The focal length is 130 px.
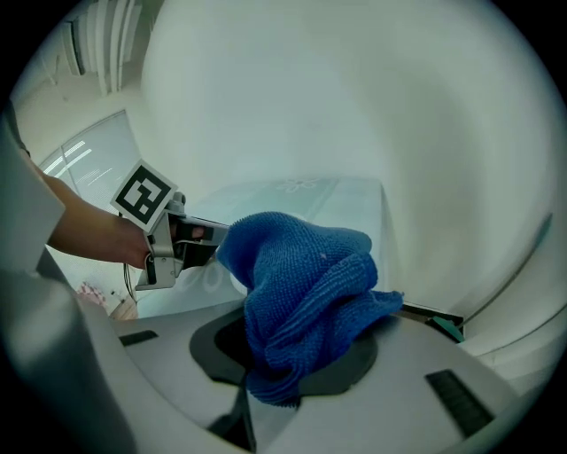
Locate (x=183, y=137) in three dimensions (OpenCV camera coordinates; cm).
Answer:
(-76.0, -66.2, 76.3)

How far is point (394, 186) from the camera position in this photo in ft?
1.122

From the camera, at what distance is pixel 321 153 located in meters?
0.417

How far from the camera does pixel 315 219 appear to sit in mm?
277

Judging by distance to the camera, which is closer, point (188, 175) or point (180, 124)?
point (180, 124)

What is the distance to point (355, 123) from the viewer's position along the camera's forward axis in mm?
305

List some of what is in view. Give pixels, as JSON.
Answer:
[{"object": "bunched cloth", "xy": [306, 293]}]

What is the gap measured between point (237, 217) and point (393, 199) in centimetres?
49.2

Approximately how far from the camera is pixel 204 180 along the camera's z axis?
86.7 centimetres

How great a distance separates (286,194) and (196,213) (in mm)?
394

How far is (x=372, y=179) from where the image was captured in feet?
1.195

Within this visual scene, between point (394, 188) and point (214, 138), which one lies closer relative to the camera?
point (394, 188)

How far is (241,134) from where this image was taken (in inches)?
20.53

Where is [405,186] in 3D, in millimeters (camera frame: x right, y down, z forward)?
(375, -120, 323)

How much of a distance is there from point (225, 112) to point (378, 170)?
68.6cm

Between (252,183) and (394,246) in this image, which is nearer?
(394,246)

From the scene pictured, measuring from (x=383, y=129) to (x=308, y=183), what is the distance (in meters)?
0.286

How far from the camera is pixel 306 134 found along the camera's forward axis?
39.9 cm
